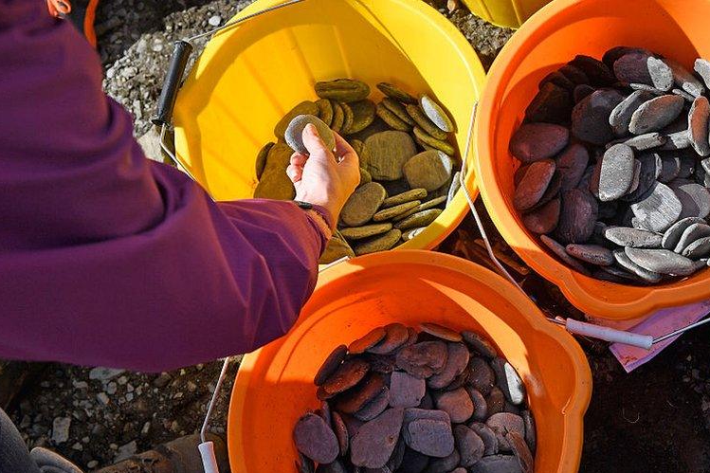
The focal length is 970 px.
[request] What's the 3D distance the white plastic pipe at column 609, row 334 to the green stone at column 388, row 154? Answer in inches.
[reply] Around 13.4 in
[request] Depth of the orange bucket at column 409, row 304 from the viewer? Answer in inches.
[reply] Around 36.8 in
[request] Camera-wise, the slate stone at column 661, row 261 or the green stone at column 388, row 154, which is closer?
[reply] The slate stone
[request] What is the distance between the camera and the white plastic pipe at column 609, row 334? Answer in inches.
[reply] Around 32.4 in
